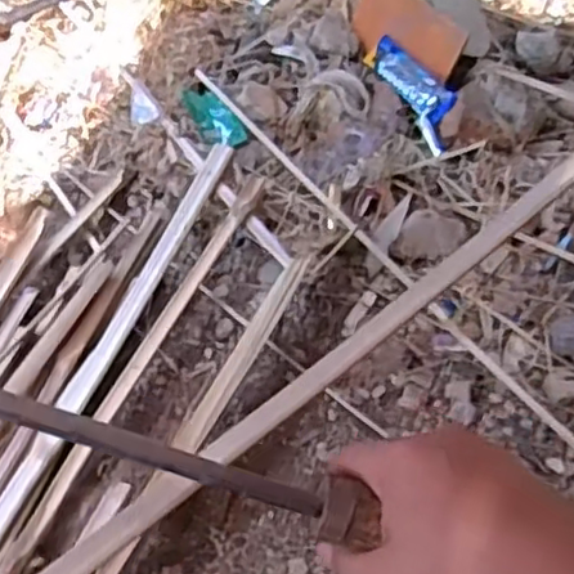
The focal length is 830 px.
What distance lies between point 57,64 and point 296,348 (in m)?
0.58

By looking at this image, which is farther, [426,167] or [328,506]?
[426,167]

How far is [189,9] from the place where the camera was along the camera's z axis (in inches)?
49.45

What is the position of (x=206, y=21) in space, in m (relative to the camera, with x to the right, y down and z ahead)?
(-0.119, -0.393, 1.234)

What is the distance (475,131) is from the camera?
1.05m

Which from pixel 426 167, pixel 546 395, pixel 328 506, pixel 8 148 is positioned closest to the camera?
pixel 328 506

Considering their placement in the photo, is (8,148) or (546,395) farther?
(8,148)

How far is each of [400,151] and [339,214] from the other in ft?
0.41

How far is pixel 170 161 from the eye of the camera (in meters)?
1.11

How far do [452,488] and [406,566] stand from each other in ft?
0.12

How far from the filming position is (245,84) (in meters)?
1.15

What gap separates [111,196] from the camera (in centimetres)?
110.0

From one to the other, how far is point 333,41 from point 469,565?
97.9 cm

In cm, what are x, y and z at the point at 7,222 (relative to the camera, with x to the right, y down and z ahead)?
(-37.5, -8.7, 110.8)

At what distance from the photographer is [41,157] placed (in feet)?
3.80

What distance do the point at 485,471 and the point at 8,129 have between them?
1006 millimetres

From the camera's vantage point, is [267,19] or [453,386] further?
[267,19]

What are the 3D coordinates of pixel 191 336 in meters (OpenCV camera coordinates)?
(-0.114, 0.059, 0.980)

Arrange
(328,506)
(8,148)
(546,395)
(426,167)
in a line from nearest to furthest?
(328,506) < (546,395) < (426,167) < (8,148)

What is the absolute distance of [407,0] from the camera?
1138mm

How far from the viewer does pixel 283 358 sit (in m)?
0.95

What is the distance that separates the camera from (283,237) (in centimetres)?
104.3

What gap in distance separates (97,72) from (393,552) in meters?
1.00
